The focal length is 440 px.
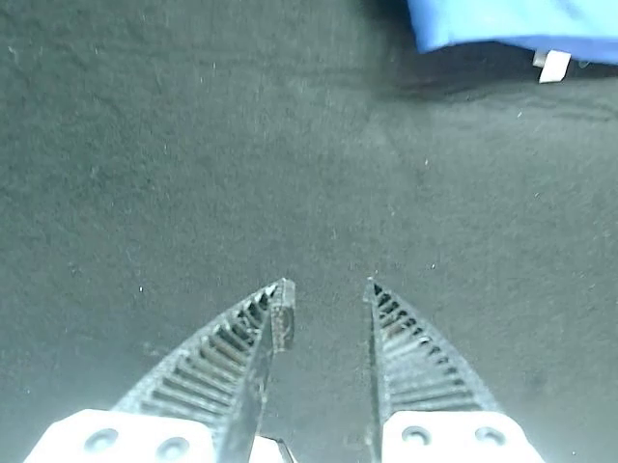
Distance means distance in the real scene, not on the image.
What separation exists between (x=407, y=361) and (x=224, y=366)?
0.132 ft

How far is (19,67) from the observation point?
0.242 m

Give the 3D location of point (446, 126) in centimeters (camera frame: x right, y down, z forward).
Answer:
(8.7, -6.1, 27.0)

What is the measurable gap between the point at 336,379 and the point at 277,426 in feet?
0.136

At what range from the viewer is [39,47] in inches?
9.60

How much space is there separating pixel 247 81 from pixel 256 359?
19.3cm

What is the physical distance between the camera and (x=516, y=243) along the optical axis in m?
0.270

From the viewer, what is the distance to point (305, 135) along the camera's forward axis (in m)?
0.259

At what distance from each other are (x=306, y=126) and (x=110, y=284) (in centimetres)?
14.1

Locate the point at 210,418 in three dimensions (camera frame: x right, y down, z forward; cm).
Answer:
(-1.8, 3.6, 8.3)

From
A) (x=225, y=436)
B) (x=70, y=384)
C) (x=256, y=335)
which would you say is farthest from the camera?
(x=70, y=384)

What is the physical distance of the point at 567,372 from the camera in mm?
268

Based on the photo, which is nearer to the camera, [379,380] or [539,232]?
[379,380]

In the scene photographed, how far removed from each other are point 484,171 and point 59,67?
0.254 metres

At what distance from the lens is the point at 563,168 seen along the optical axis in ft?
0.912

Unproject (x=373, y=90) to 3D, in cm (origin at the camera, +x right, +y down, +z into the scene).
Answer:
(4.2, -8.2, 26.6)

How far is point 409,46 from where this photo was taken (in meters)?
0.271

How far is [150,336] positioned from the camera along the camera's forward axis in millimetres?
240

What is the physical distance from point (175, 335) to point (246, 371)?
0.159 meters

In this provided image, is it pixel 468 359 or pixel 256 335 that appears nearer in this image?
pixel 256 335

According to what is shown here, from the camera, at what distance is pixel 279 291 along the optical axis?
0.427 ft

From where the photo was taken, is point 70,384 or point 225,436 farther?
point 70,384

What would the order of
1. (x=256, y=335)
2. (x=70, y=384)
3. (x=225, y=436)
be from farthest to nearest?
1. (x=70, y=384)
2. (x=256, y=335)
3. (x=225, y=436)
